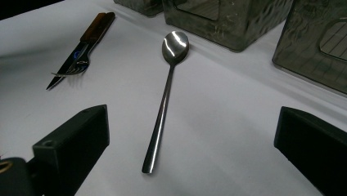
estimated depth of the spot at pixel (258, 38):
23.7 centimetres.
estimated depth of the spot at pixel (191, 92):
18.6 centimetres.
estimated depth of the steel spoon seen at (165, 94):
18.8 centimetres.
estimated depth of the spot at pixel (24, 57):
28.7 centimetres.
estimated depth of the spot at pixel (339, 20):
13.7 centimetres.
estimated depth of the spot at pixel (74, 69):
24.0 centimetres.
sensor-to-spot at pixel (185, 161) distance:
13.7 centimetres.
